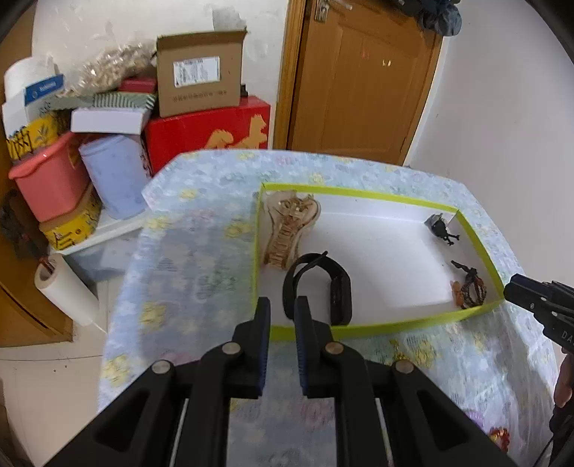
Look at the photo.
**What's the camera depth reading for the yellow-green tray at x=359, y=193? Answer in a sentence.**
The camera sees the yellow-green tray at x=359, y=193 at a depth of 24.9 cm.

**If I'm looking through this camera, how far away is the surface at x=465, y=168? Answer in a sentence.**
The surface at x=465, y=168 sits 97.4 cm from the camera.

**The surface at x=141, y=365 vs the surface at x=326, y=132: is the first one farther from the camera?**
Nope

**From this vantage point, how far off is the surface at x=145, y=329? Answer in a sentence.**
From the viewpoint of this photo, the surface at x=145, y=329 is 14.2 cm away.

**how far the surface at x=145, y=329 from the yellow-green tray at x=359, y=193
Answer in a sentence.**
Going straight from the surface at x=145, y=329 to the yellow-green tray at x=359, y=193 covers 25.0 cm.

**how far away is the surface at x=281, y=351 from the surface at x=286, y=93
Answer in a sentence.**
The vector from the surface at x=286, y=93 to the surface at x=281, y=351 has a length of 88.7 cm.

